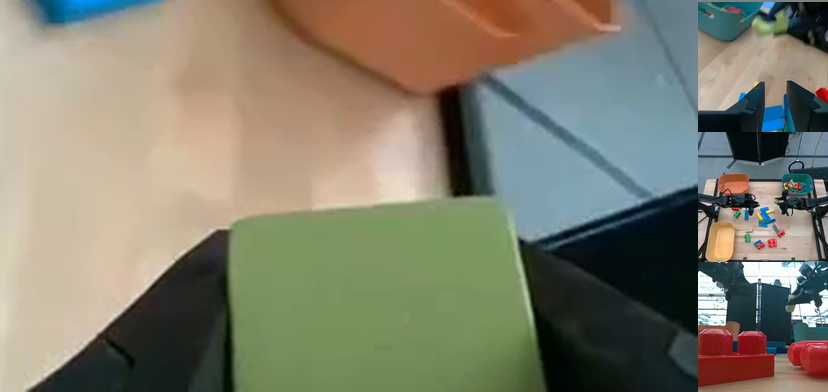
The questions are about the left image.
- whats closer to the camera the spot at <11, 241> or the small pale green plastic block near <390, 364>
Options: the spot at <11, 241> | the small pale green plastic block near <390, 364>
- the small pale green plastic block near <390, 364>
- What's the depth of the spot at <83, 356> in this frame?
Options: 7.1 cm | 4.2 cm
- 7.1 cm
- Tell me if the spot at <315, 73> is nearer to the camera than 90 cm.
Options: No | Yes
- Yes
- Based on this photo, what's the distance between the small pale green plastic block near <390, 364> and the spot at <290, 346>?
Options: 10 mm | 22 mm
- 10 mm
